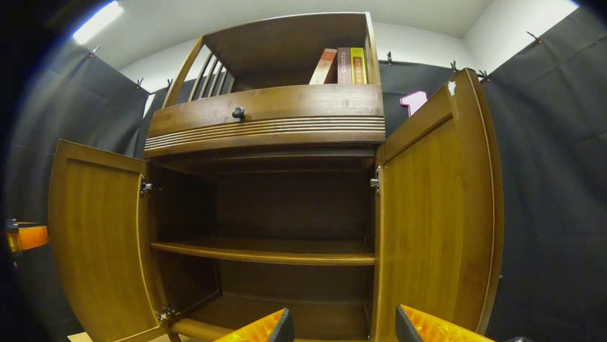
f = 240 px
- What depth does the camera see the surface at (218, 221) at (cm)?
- About 78.5 cm.
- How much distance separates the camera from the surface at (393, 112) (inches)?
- Depth: 37.1 in.
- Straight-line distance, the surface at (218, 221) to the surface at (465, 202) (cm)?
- Around 80.4 cm.
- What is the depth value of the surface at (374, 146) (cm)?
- The camera is 38.2 cm from the surface at (374, 146).
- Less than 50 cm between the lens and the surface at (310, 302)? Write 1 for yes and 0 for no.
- 0
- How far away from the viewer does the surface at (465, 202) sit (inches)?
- Depth: 5.1 in.
